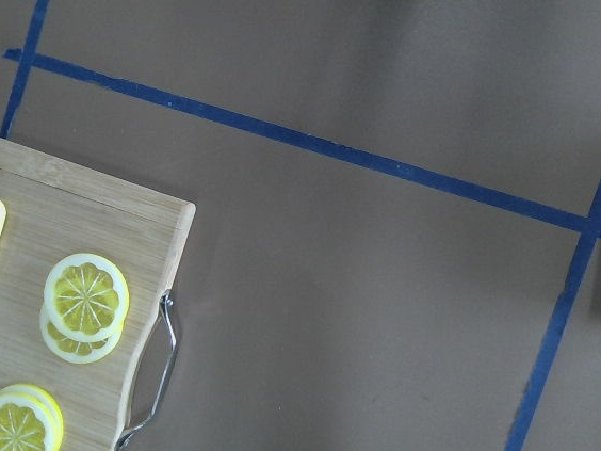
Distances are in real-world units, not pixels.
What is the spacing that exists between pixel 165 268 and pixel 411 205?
16.8 cm

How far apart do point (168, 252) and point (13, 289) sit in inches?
4.49

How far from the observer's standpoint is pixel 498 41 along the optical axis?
0.314 metres

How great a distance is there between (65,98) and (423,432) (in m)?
0.336

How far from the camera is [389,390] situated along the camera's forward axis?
0.329 meters

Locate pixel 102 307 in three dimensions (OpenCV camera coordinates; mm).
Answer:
(-130, 54, 324)

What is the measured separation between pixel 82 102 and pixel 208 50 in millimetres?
98

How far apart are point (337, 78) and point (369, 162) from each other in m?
0.060

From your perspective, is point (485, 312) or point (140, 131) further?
point (140, 131)

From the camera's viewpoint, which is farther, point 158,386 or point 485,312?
point 158,386

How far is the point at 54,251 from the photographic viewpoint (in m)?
0.333

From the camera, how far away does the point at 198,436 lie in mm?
344

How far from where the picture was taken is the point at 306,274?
0.332 metres

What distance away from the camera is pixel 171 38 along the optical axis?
1.106 ft

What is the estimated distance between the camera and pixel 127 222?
328 mm

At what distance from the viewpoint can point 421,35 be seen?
0.319m

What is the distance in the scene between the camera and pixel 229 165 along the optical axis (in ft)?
1.101

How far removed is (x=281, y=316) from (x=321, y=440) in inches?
3.47

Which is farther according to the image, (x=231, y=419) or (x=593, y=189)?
(x=231, y=419)

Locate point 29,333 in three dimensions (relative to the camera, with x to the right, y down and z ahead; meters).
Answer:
(-0.186, 0.074, 0.336)

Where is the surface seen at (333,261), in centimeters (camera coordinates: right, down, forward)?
(2.2, 2.4, 33.0)
